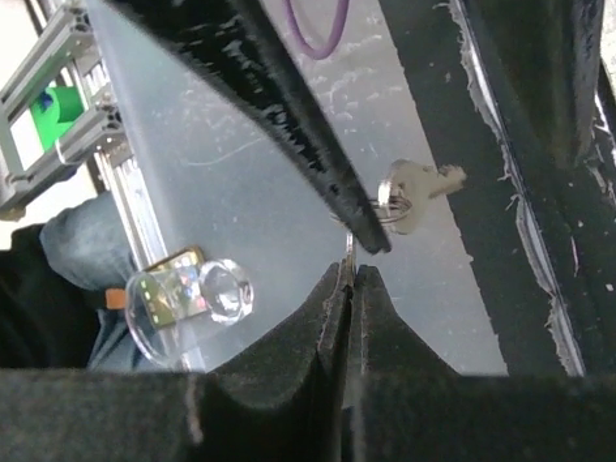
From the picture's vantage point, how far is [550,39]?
0.090m

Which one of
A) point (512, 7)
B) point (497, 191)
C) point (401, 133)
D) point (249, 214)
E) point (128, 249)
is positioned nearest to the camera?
point (512, 7)

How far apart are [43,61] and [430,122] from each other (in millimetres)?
556

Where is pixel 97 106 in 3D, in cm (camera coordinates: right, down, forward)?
(-23.8, -14.3, 67.2)

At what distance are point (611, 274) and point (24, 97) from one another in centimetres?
77.7

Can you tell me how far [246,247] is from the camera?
0.560 metres

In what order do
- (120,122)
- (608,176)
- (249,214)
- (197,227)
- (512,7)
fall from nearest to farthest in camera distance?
(512,7) → (608,176) → (249,214) → (197,227) → (120,122)

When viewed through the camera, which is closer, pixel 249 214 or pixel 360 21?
pixel 360 21

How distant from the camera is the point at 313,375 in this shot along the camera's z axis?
7.7cm

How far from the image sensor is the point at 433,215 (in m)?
0.395

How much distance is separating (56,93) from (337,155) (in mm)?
742

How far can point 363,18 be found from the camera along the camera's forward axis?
0.398 meters

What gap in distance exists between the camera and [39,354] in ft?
3.145

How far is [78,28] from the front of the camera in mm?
671

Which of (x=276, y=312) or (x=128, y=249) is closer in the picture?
(x=276, y=312)

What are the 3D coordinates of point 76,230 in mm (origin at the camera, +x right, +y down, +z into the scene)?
(-367, -3, 958)

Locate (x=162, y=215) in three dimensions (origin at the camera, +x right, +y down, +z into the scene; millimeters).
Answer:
(-160, -18, 656)

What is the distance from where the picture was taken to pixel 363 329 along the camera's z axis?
0.315ft

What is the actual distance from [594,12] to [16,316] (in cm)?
103.4

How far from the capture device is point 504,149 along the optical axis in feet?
1.128

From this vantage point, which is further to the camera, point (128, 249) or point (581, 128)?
point (128, 249)

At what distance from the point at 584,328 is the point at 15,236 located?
1007 millimetres

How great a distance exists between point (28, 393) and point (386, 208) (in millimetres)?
110
